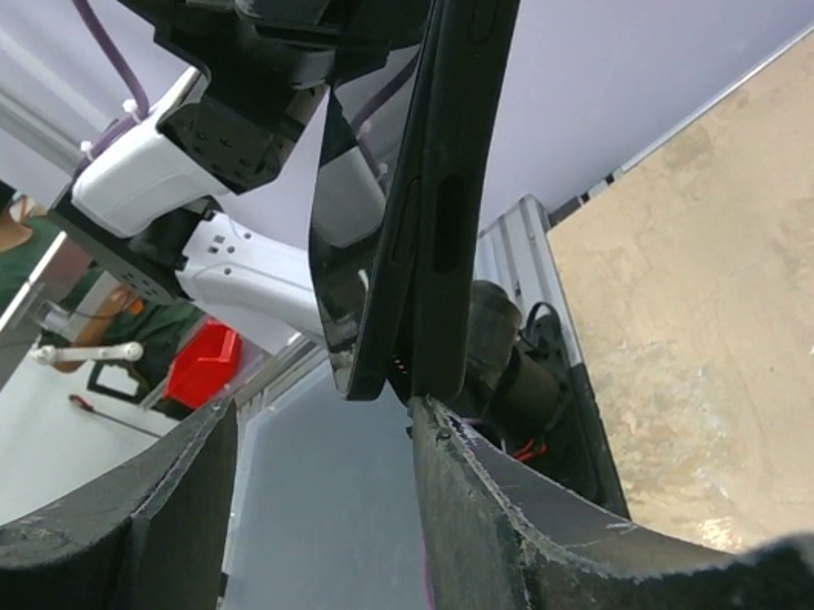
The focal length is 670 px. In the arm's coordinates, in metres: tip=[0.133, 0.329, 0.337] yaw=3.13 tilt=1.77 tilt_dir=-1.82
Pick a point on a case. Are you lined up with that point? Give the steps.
Case: at (455, 165)
Going straight down, the gripper lands: below the image
Error right in the image ≈ 0.064 m
Error up in the image ≈ -0.006 m (measured parallel to the ground, though from here the point appears above the landing spot)
Image right, in the arm's axes = (cos(yaw), sin(yaw)) = (cos(3.13), sin(3.13)) = (-1.000, 0.012)
Image up, in the arm's axes = (-sin(yaw), cos(yaw)) = (-0.012, -1.000)
Move = error right × image right + error up × image up = 0.064 × (-1.000, 0.012) + (-0.006) × (-0.012, -1.000) = (-0.064, 0.007) m
Target = tip + move = (0.133, 0.329) + (-0.064, 0.007) = (0.069, 0.336) m
Length of the move = √((-0.064)² + 0.007²) = 0.064 m
Lined up (within 0.02 m)? 0.064 ≥ 0.02, so no
